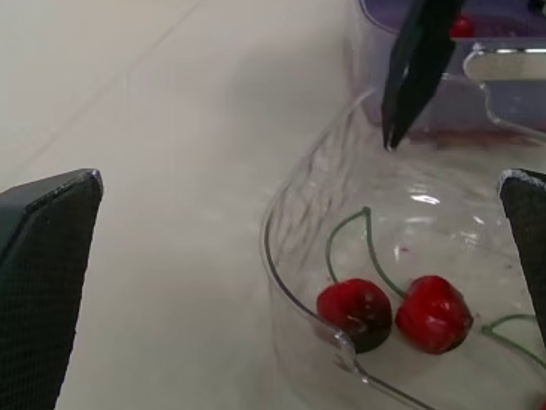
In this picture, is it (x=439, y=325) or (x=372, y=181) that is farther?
(x=372, y=181)

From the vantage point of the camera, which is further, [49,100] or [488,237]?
[49,100]

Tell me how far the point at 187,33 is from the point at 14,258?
0.401 meters

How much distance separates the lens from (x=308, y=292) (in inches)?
10.81

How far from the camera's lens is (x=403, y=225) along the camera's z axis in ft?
0.997

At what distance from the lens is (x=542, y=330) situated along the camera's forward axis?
9.2 centimetres

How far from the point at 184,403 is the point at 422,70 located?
16.8 centimetres

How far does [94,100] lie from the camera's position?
38.2cm

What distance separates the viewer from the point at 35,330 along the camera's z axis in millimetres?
71

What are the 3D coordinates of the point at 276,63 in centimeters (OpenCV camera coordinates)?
(0.3, -10.0, 40.9)

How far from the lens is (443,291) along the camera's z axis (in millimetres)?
249

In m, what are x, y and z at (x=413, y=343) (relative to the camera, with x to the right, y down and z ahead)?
(0.059, 0.058, 0.256)

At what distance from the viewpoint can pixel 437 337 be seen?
24.5cm

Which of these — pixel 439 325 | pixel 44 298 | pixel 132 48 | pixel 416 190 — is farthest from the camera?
pixel 132 48

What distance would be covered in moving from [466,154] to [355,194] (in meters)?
0.074

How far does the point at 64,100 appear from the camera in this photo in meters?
0.382

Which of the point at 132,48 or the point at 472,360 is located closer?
the point at 472,360

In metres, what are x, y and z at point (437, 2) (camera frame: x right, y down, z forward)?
(0.063, -0.078, 0.220)

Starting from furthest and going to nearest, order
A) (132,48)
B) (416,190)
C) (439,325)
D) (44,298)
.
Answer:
1. (132,48)
2. (416,190)
3. (439,325)
4. (44,298)

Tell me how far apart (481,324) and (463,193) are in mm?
79

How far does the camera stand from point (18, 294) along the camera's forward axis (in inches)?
2.63

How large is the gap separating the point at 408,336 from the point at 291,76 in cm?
20.5

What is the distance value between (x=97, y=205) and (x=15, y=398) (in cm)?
3.5
